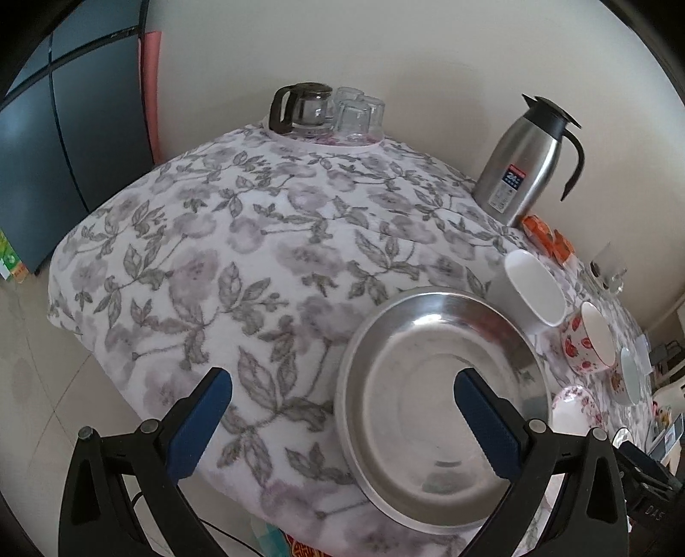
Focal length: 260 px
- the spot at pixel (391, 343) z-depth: 24.8 centimetres
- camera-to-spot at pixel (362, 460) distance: 16.8 centimetres
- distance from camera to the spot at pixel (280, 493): 15.4 centimetres
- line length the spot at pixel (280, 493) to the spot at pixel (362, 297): 20.1 centimetres
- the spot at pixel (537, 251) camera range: 41.6 centimetres
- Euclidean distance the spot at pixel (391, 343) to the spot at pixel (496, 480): 18.7 centimetres
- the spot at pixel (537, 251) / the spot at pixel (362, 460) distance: 50.0 centimetres
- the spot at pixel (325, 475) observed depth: 17.0 centimetres
